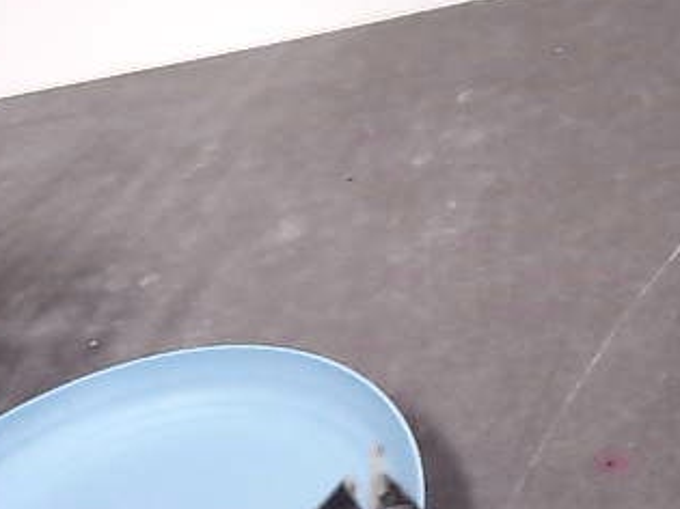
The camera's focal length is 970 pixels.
[request] Kindly provide the distance between the point at (132, 132) and the point at (37, 1). [inches] Number only.
[reply] 8.5
[request] At what distance from the camera does the point at (227, 57) appear, in inches? Number only.
[reply] 31.4
[request] Compute the depth of the point at (37, 1) in camera coordinates. [inches] Number only.
[reply] 32.8
[request] Say which is nearer to the lens: the point at (132, 132) or the point at (428, 186).
[reply] point at (428, 186)
[request] Please report the distance between the lens and the point at (368, 104). [inches] Number only.
[reply] 24.5
[request] Is the point at (80, 268) farther from the camera than the point at (473, 5)? Reply YES or NO.
[reply] NO
[request] In the actual world, the point at (473, 5) is how far from the point at (368, 104), in inches? Number only.
[reply] 6.8
